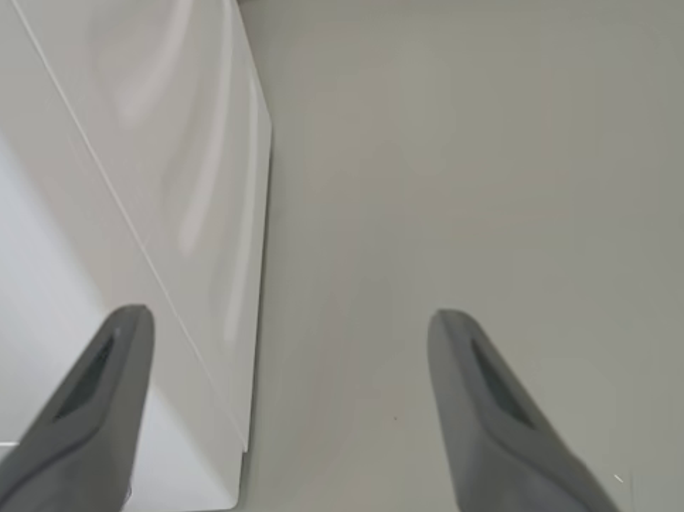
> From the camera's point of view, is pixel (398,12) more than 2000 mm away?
No.
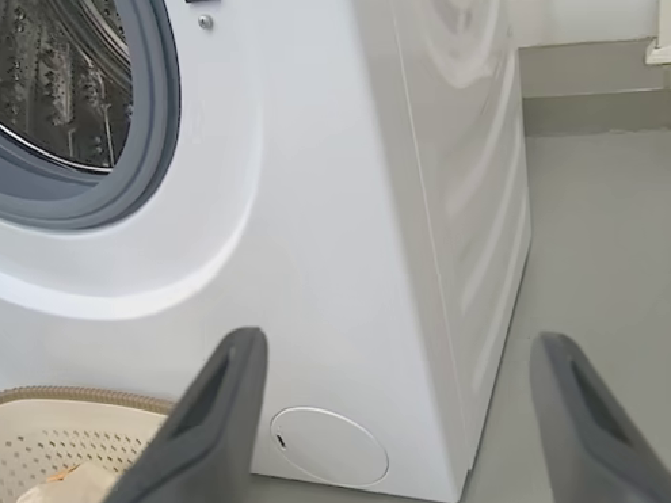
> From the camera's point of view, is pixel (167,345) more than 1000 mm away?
No.
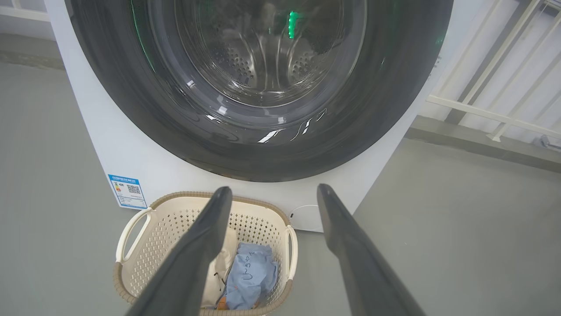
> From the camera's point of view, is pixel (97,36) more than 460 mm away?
No.
